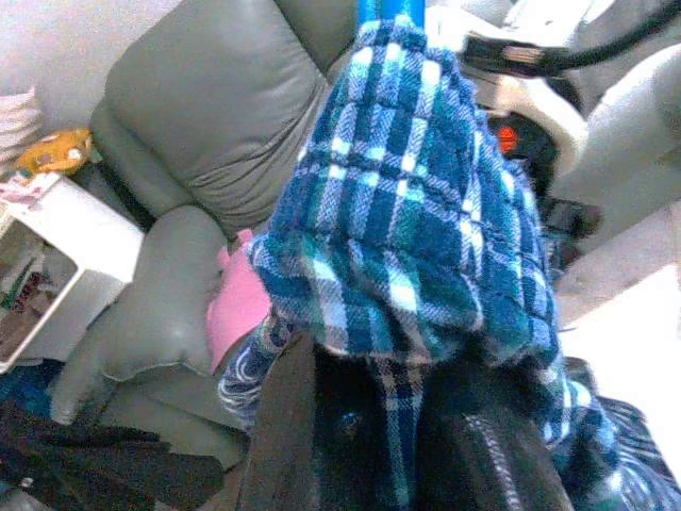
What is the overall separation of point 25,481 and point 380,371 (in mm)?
876

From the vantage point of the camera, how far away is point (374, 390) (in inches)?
2.54

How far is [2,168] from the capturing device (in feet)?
3.630

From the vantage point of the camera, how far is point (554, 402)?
0.074 m

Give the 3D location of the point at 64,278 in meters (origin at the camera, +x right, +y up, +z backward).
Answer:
(-0.646, -0.054, -0.988)

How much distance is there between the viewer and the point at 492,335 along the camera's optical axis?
0.213ft

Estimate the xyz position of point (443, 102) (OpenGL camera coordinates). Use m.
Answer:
(0.015, 0.023, -0.065)

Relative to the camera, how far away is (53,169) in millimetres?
1111

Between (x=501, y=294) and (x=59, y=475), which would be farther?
(x=59, y=475)

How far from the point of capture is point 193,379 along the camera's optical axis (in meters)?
0.897

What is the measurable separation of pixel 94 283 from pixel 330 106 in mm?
1089

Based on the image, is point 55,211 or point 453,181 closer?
point 453,181

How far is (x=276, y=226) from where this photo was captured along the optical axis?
0.070 meters

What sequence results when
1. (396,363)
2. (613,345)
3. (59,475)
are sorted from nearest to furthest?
1. (396,363)
2. (59,475)
3. (613,345)

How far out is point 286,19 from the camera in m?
1.114

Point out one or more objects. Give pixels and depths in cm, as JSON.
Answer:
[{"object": "plaid garment", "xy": [405, 233], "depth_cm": 6.1}]

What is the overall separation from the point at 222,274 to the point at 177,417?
35.0 cm
